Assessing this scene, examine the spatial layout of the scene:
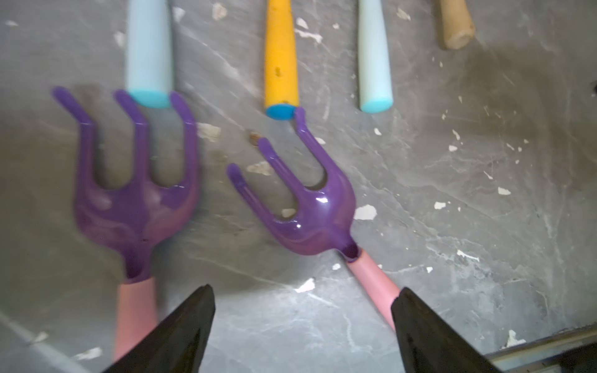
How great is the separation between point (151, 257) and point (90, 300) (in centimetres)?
4.1

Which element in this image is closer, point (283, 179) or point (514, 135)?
point (283, 179)

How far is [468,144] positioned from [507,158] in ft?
0.168

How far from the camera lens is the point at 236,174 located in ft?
0.507

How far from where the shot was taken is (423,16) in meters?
0.204

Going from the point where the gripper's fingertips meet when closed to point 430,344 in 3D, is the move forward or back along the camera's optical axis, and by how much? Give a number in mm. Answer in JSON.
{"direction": "back", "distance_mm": 25}

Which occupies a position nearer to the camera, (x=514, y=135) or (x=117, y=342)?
(x=117, y=342)

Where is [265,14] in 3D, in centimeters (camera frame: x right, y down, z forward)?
(-2.8, -12.6, 16.9)

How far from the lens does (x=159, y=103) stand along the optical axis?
13.5cm

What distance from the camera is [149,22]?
13.2 centimetres

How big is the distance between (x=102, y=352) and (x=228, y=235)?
0.098 metres

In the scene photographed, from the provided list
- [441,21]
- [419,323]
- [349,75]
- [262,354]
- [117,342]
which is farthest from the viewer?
[441,21]

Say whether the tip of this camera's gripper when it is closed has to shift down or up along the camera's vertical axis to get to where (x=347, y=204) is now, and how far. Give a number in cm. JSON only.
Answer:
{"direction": "up", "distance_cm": 3.2}

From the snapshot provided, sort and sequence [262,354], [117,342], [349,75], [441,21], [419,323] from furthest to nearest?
1. [441,21]
2. [349,75]
3. [262,354]
4. [117,342]
5. [419,323]

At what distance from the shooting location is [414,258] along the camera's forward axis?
18.2 centimetres

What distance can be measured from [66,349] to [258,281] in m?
0.118

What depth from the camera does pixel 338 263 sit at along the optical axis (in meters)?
0.167

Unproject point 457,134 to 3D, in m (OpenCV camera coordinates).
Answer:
(0.153, -0.042, 0.202)

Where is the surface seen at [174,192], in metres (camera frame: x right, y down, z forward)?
(-0.085, 0.007, 0.141)

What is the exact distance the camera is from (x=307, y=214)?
0.524 feet

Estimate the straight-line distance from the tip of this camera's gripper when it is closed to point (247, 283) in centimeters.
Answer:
7.0

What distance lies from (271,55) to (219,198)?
0.103 meters

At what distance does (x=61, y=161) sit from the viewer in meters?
0.133

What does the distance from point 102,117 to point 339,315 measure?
0.216 meters

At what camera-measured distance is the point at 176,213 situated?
13.8cm

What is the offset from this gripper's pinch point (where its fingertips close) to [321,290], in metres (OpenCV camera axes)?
(0.017, 0.029, 0.067)

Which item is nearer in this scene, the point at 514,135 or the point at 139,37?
the point at 139,37
